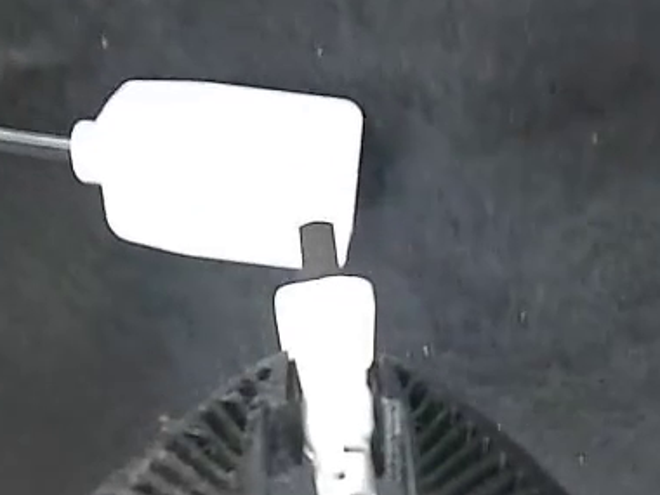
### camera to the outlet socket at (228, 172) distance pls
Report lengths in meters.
0.152 meters.

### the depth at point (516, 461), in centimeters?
That's 10.2 centimeters.

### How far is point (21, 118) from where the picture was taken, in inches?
It's 6.6 inches away.

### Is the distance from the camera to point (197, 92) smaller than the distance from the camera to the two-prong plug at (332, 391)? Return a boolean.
false

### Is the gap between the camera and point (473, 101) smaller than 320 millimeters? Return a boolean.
true

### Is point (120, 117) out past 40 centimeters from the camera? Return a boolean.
false

